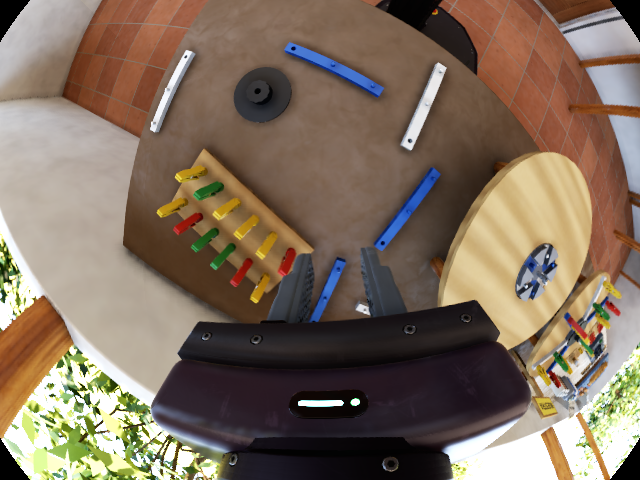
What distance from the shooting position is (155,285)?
40.7cm

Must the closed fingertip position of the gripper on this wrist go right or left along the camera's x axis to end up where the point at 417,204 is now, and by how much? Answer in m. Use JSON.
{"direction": "right", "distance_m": 0.140}

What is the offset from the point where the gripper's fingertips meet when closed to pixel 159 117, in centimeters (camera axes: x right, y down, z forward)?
(-29.6, -23.3, 12.6)

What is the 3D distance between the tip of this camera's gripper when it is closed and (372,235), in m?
0.217

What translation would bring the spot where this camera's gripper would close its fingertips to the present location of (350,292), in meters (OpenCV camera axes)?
(0.044, 0.081, 0.248)

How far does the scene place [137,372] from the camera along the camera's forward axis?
24.1cm

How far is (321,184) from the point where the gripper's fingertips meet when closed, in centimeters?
20.3

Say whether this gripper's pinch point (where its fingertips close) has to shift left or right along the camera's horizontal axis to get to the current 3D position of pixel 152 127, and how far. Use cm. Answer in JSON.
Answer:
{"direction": "left", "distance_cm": 31.5}

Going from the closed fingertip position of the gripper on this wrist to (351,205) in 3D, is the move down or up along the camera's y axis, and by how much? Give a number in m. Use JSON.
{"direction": "up", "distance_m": 0.070}

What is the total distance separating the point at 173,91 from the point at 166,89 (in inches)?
0.61

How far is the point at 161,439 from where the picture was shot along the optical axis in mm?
5311

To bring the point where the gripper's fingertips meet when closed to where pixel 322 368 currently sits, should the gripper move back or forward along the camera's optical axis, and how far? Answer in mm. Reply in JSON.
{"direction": "back", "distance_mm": 105}

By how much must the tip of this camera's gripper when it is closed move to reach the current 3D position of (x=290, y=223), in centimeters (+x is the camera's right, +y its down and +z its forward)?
(-6.0, -4.3, 20.3)

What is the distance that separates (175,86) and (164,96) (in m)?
0.026

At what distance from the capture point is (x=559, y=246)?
0.731ft

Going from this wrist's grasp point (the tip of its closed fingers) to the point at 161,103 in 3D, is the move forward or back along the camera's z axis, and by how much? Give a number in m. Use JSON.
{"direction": "forward", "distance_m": 0.116}

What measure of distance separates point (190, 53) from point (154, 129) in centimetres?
15.0

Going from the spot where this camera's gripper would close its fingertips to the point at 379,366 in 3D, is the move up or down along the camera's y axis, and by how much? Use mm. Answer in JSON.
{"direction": "down", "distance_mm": 18}

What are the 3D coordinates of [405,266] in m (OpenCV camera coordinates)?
(0.153, 0.047, 0.384)

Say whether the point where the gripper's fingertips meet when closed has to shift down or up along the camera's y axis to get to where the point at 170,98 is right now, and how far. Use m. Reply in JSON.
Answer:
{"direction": "up", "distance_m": 0.264}
